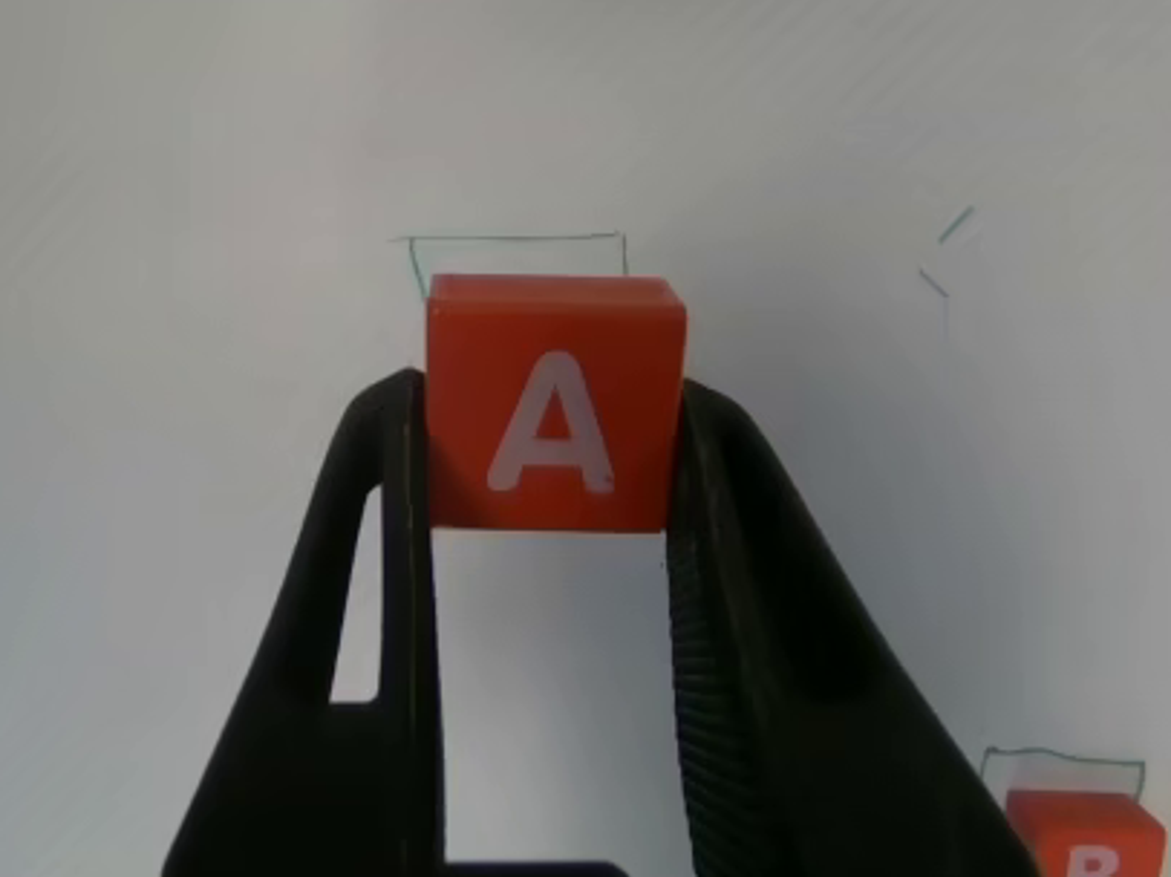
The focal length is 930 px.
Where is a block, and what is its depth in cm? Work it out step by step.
Pixel: (555, 350)
Opposite edges: (428, 402), (679, 402)
Span in the image = 679 - 428 = 251 px
Real span: about 2.9 cm
Distance = focal length * real span / span in the image = 930 * 2.9 / 251 = 10.7 cm
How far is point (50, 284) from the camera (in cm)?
22.0
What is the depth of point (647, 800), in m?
0.238
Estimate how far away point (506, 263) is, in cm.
21.3
